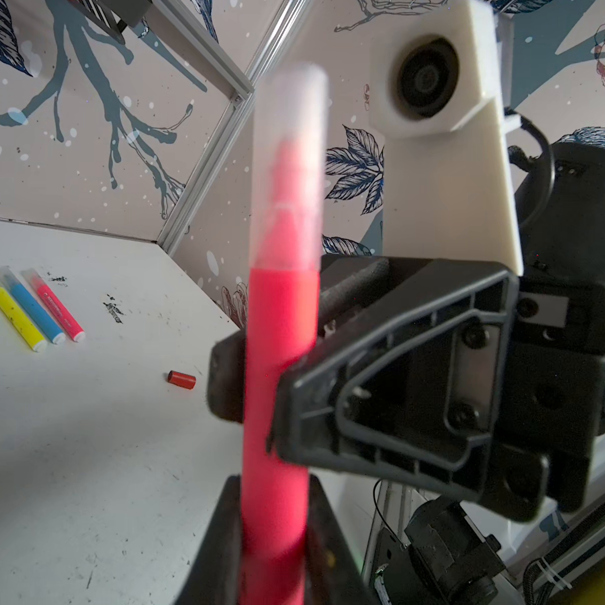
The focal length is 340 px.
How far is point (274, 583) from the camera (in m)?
0.07
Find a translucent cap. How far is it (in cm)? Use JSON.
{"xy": [291, 167], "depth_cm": 6.5}
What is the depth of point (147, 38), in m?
0.60
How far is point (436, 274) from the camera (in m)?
0.10
